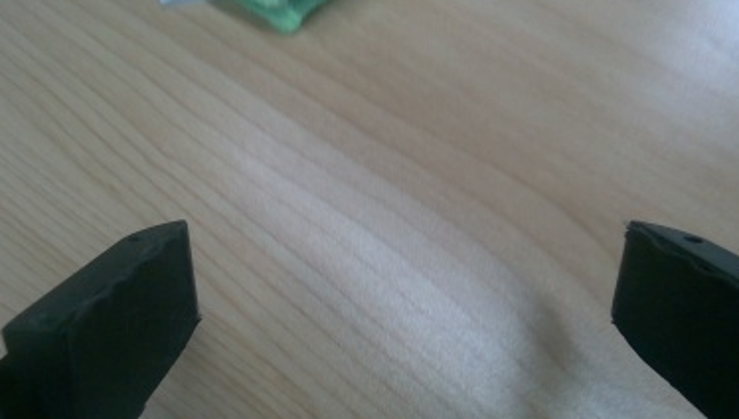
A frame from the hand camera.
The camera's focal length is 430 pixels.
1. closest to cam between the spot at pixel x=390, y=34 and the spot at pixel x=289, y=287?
the spot at pixel x=289, y=287
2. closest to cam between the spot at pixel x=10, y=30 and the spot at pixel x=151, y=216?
the spot at pixel x=151, y=216
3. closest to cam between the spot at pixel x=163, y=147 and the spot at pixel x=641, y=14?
the spot at pixel x=163, y=147
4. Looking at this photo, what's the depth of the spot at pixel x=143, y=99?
14.5cm
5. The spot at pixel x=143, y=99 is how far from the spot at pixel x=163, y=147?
2.2cm
